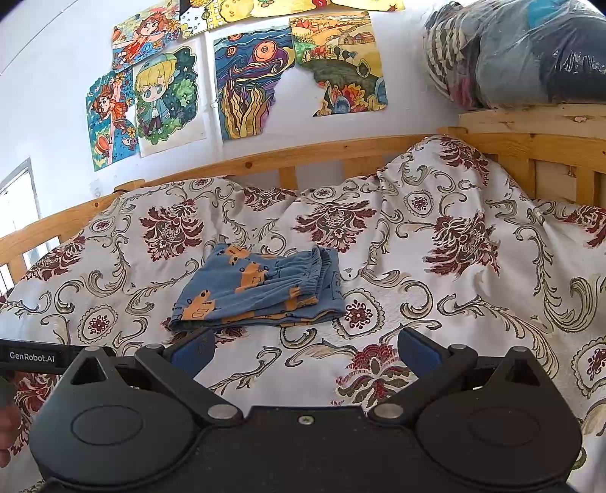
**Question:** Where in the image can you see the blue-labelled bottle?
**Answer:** no blue-labelled bottle visible

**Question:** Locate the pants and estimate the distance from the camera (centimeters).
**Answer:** (261, 292), 35.4 cm

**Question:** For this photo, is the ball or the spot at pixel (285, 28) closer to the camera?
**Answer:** no ball in view

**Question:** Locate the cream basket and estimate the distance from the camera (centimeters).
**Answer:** not in view

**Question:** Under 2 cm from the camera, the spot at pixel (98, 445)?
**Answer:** no

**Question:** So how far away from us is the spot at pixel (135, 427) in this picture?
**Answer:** 4.4 cm

